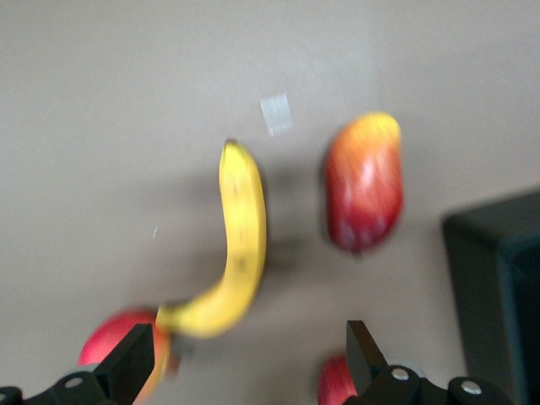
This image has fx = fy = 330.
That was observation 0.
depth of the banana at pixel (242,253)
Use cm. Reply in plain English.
Maybe 28.2 centimetres.
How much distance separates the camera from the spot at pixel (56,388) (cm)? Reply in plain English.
10.1 centimetres, roughly.
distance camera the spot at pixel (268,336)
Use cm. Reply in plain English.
The spot at pixel (268,336) sits about 34.7 centimetres away.
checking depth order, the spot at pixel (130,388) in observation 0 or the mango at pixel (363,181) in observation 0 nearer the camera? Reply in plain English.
The spot at pixel (130,388) in observation 0 is in front.
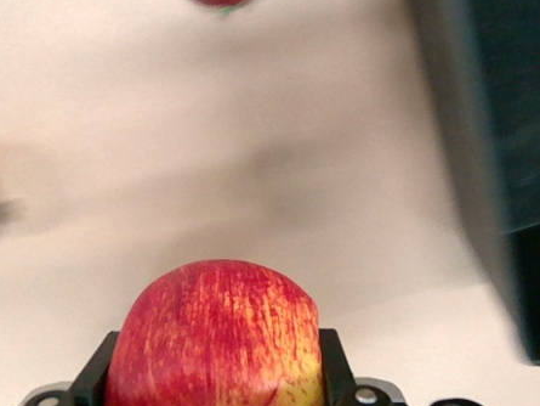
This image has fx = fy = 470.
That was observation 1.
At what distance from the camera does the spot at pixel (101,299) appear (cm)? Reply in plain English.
That's 35.9 centimetres.
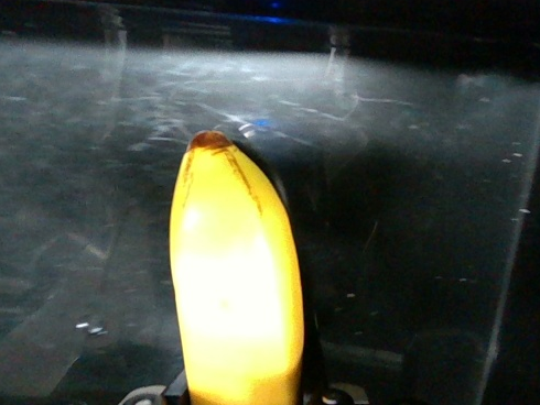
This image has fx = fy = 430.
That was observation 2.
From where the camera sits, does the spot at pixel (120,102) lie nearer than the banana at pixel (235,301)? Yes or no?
no
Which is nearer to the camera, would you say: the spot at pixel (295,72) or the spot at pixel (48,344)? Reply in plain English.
Pretty sure it's the spot at pixel (295,72).
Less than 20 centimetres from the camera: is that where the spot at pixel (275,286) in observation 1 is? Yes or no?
yes
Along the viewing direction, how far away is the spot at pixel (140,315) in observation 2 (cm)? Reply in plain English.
Close to 15.8 centimetres.
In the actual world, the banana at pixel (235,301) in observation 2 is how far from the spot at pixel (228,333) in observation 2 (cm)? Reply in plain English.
approx 0.9 centimetres
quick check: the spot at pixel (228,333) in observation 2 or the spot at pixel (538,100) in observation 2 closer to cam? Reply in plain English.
Should be the spot at pixel (228,333) in observation 2.
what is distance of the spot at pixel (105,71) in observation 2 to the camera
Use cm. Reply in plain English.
Estimated at 13.5 centimetres.
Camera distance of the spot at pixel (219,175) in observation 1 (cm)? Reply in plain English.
Roughly 31.0 centimetres from the viewpoint.
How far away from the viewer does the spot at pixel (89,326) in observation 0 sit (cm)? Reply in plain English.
That's 34.3 centimetres.
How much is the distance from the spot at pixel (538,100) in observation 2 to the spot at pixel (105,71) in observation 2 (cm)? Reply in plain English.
I get 13.8 centimetres.
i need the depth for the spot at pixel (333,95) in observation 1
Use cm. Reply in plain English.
28.6 centimetres from the camera.
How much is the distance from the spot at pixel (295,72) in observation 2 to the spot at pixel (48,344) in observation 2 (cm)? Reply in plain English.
13.5 centimetres or so.
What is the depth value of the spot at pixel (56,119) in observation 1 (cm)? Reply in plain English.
The camera is 28.5 centimetres from the spot at pixel (56,119) in observation 1.
